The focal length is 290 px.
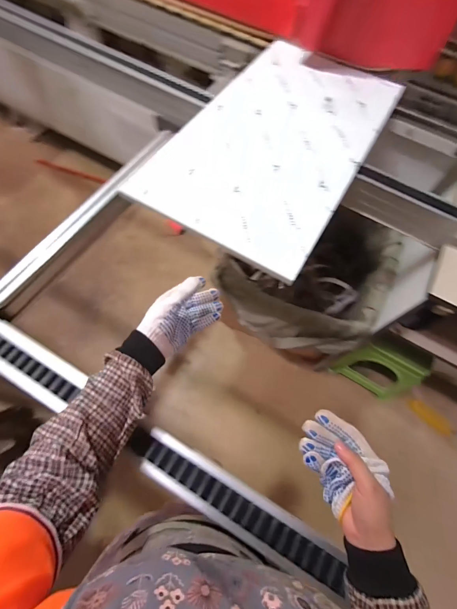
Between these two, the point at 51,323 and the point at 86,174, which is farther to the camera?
the point at 86,174

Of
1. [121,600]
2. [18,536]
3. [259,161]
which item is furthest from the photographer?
[259,161]

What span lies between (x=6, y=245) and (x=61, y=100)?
86.4 centimetres

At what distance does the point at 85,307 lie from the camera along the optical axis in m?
1.58

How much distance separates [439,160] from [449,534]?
165.7cm

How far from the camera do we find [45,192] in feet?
6.32

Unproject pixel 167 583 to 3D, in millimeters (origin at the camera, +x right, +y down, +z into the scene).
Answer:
(-48, 218, 229)

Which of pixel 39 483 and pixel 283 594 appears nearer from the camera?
pixel 283 594

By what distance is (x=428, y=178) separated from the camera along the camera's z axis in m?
0.94

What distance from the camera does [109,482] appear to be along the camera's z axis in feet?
3.99

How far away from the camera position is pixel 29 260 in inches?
26.28

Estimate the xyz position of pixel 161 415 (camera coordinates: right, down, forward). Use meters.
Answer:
(-0.305, 0.505, 1.340)

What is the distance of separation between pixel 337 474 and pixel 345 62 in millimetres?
1038

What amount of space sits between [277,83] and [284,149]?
0.25 m

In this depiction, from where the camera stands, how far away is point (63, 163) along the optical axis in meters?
2.03

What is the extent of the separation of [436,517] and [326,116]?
1.81 meters

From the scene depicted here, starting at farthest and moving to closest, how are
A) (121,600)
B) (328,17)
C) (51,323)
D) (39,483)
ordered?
(51,323)
(328,17)
(39,483)
(121,600)

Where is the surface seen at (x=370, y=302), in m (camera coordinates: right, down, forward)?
(0.490, -0.006, 1.010)

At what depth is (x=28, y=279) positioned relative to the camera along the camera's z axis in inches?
25.44

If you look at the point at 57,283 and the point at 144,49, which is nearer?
the point at 144,49

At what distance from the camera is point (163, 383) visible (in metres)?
1.38

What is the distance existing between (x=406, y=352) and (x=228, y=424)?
2.642 ft

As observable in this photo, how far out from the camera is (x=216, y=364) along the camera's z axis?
4.678ft
